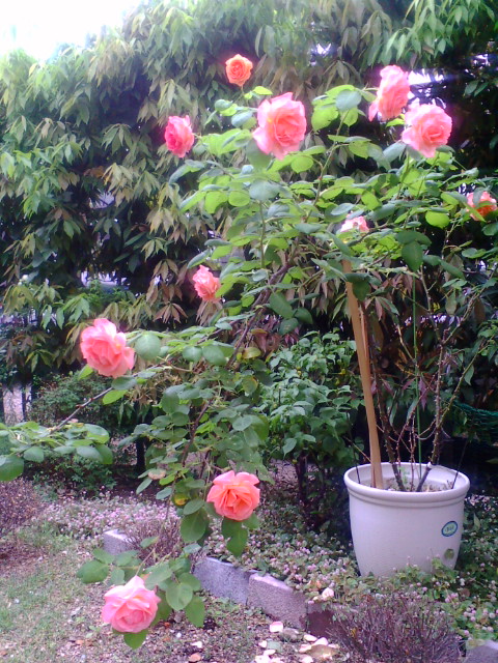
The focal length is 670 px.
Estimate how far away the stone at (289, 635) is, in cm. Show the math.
Edge pixels: (278, 632), (301, 638)
Physical size: about 6.2 cm
Size in pixels = sqrt((301 - 278)^2 + (638 - 632)^2) = 24 px
Depth = focal length * physical size / size in pixels = 670 * 6.2 / 24 = 173.1 cm
